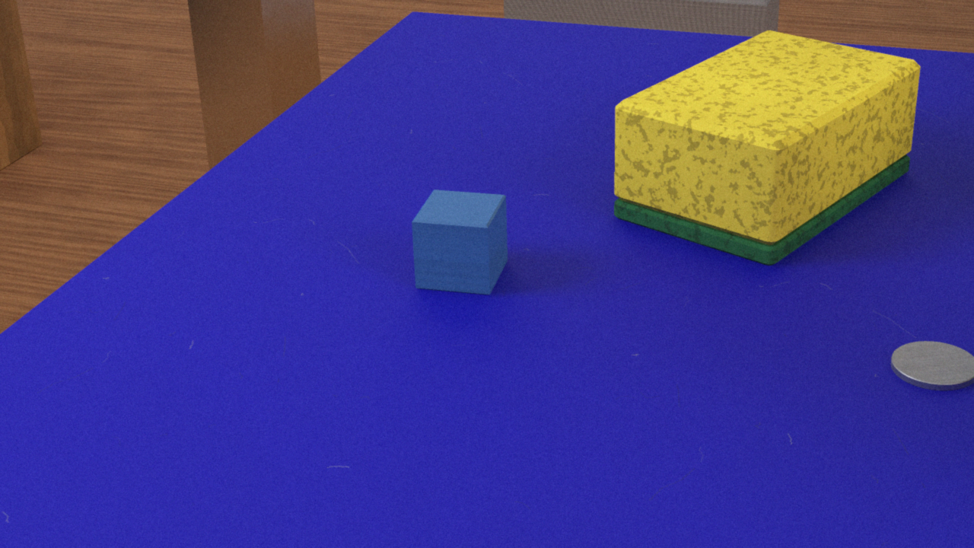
1. Where along the depth axis is the cube @ (460, 242), counting from the camera in millimetres? Reply in plain English.
The depth is 393 mm.
2. I want to know how far the coin @ (934, 365) is from the sponge @ (764, 143). [millimetres] Reply in plain English.
About 79 mm.
3. Give the depth of the spot at pixel (421, 218) relative to the camera. [millimetres] Reply in plain English.
Maybe 395 mm.
4. How far back from the lens is the sponge @ (764, 143) in millimetres? Reply in plain English.
Close to 395 mm.
5. What distance separates the spot at pixel (286, 1) from the camera in millimetres? Reply in plain English.
The depth is 1692 mm.
6. For this photo, is the spot at pixel (845, 130) or the coin @ (934, 365) closer to the camera? Reply in plain English.
The coin @ (934, 365), I think.
